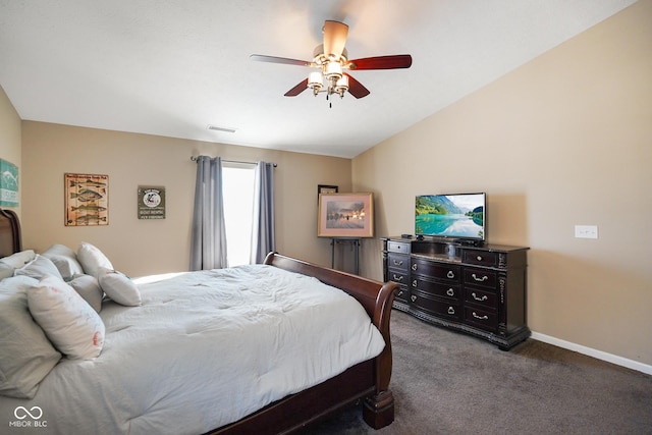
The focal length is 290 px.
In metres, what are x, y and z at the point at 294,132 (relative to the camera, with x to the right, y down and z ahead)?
(-0.47, -1.28, 4.32)

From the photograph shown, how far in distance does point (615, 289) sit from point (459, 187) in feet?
6.02

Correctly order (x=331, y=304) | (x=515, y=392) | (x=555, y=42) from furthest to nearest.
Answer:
1. (x=555, y=42)
2. (x=515, y=392)
3. (x=331, y=304)

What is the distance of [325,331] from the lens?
67.3 inches

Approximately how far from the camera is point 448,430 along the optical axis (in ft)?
5.90

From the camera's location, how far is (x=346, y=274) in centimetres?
224

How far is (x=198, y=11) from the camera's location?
2.12 meters

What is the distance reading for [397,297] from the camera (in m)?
4.06

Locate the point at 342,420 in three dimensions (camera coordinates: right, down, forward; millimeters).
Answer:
(111, 1338, 1889)

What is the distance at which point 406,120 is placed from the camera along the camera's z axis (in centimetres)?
431

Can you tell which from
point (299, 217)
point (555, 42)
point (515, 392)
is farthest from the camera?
point (299, 217)

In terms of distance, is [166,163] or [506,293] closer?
[506,293]

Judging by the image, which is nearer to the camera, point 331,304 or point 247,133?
point 331,304

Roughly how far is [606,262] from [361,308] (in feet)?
8.19

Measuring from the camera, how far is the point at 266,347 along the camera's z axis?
1503 millimetres

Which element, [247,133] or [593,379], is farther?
[247,133]

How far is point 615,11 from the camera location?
2.56 meters

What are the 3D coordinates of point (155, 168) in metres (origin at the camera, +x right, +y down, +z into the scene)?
(-2.32, -0.67, 3.89)

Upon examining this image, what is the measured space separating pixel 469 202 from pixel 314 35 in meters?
2.51

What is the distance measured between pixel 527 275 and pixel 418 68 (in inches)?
102

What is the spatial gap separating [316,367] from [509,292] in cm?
237

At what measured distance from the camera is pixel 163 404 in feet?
4.02

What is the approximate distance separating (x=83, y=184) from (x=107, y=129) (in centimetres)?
74
